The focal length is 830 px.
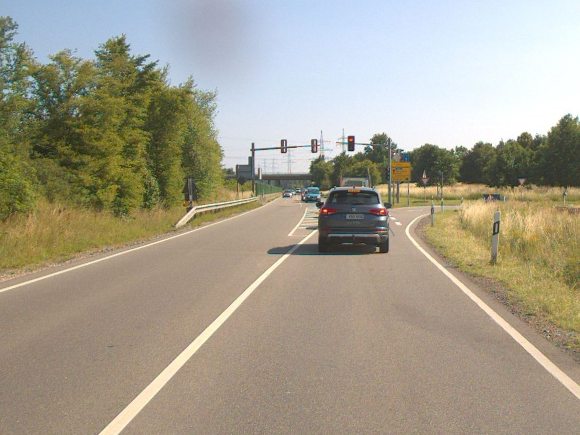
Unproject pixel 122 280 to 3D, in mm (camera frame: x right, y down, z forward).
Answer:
(-2775, 1001, 14121)

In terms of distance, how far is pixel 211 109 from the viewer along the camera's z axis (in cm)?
5959

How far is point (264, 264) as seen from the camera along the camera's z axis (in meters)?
17.2

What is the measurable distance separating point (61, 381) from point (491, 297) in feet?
22.4

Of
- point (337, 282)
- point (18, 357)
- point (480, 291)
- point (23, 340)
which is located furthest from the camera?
point (337, 282)

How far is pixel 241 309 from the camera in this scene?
1073 cm

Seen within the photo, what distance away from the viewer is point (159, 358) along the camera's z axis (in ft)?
25.1

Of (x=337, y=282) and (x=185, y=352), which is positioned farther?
(x=337, y=282)

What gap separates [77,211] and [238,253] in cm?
791

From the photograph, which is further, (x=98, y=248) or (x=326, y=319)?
(x=98, y=248)

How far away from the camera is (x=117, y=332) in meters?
9.09

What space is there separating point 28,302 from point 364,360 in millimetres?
5841

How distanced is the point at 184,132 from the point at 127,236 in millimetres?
29368

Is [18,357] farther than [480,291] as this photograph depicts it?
No

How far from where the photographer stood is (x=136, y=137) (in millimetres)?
36180

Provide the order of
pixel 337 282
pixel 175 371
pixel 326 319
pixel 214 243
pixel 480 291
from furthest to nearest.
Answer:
pixel 214 243, pixel 337 282, pixel 480 291, pixel 326 319, pixel 175 371

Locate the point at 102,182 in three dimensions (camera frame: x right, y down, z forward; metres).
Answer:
(-7.21, -1.29, 32.80)

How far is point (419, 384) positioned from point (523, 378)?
0.89 metres

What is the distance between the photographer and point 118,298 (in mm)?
11883

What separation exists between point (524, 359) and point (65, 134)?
2778 centimetres

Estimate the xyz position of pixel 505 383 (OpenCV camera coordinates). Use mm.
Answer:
(1733, 1277, 6572)

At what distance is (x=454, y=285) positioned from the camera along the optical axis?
13.3 meters

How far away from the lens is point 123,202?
35.0m
